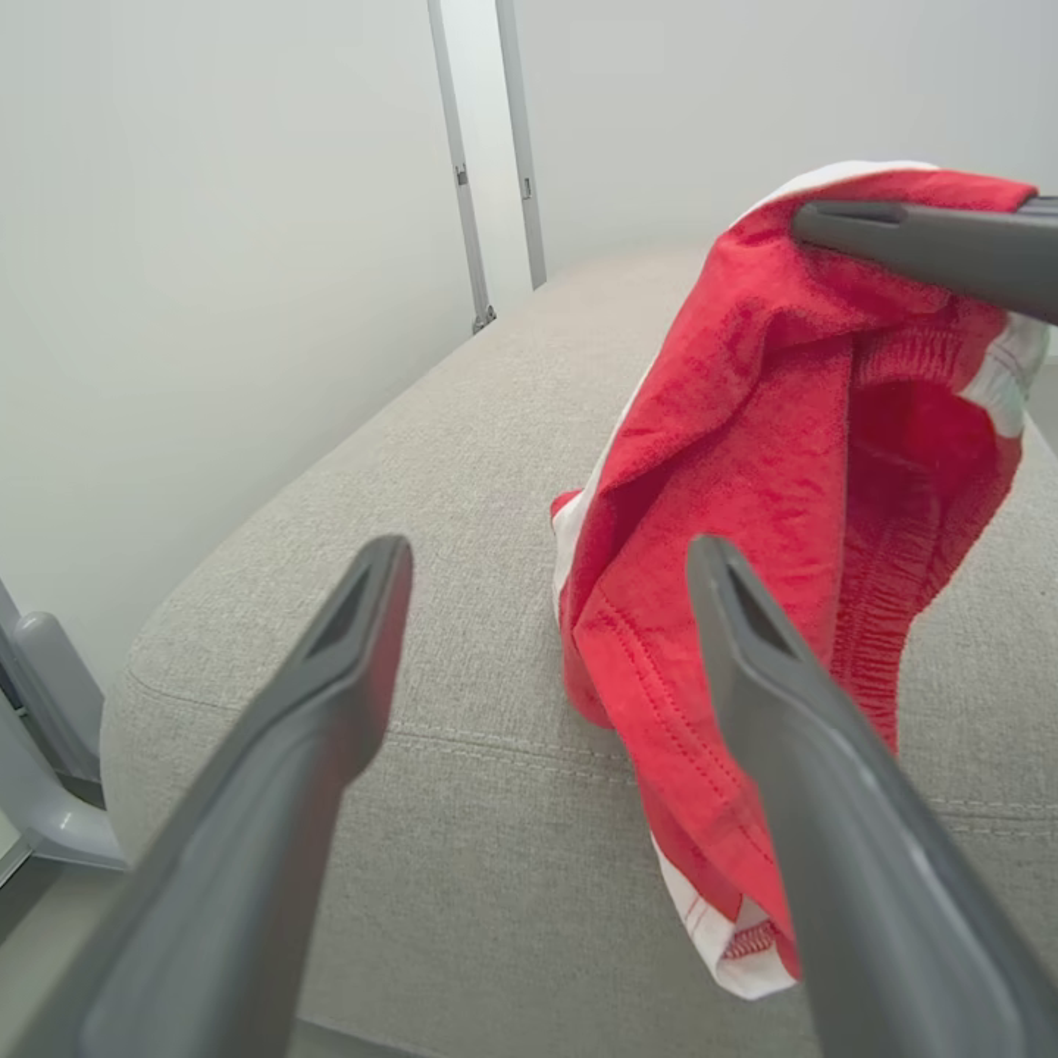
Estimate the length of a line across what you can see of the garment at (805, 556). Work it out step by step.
Real size ≈ 10.2 cm
Endpoints: (598, 467), (924, 608)
Size in the image = √((924 - 598)² + (608 - 467)²) = 355 px
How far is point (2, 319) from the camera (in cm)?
57.5
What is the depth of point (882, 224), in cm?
17.2
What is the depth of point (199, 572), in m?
0.444
